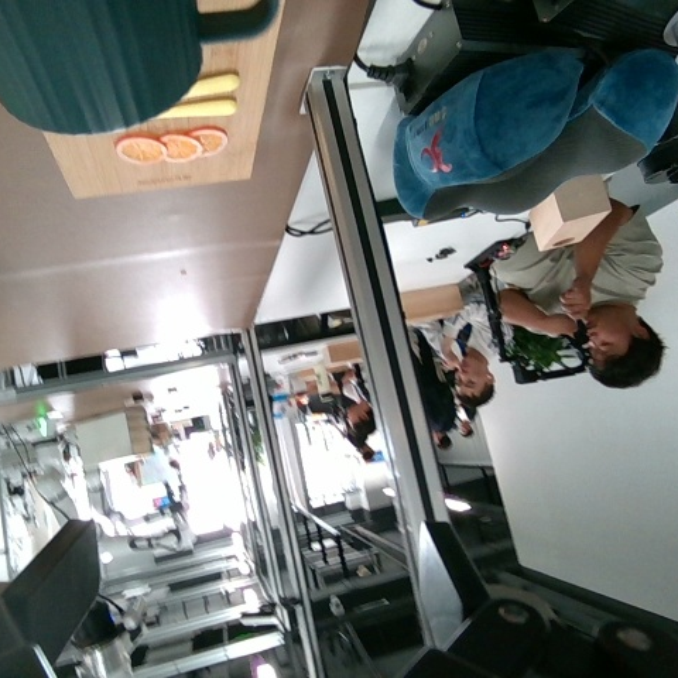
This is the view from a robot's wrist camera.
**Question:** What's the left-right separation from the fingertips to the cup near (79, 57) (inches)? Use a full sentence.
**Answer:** In the left-right direction, the cup near (79, 57) is displaced from the claw by 2.2 inches left.

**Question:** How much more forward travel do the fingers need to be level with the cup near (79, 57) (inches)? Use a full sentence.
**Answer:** The approach-axis offset between the TCP and the cup near (79, 57) is 0.6 inches.

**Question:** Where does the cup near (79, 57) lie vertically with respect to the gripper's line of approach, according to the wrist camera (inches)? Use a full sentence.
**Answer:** According to the wrist camera, the cup near (79, 57) sits relative to the claw's center line at 5.9 inches up.

